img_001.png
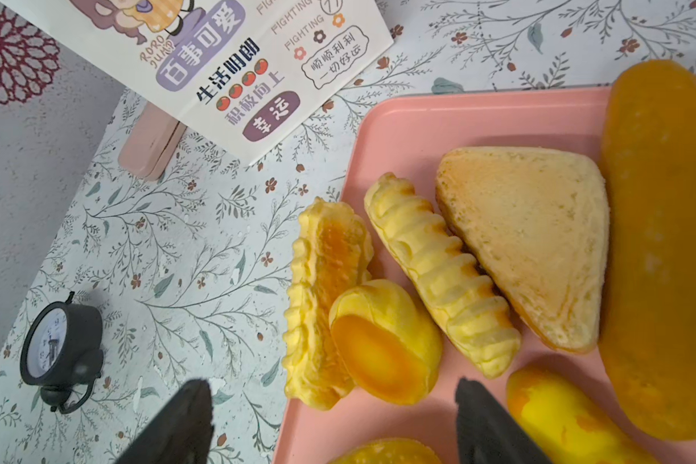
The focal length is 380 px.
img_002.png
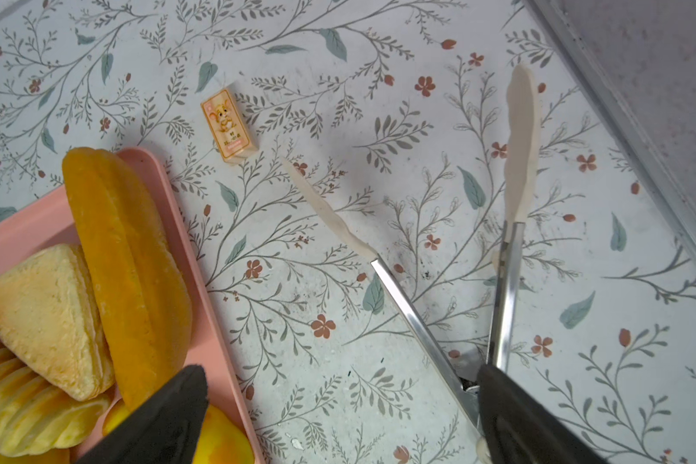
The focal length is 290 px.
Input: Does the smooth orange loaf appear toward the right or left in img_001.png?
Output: right
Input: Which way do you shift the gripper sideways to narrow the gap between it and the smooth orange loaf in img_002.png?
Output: left
